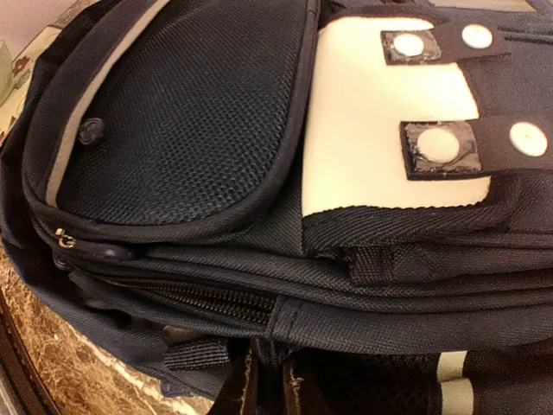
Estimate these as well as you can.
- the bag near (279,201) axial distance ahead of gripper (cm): 2.6
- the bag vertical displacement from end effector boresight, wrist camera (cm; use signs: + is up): +4.8
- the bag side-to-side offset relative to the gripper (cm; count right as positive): +0.3
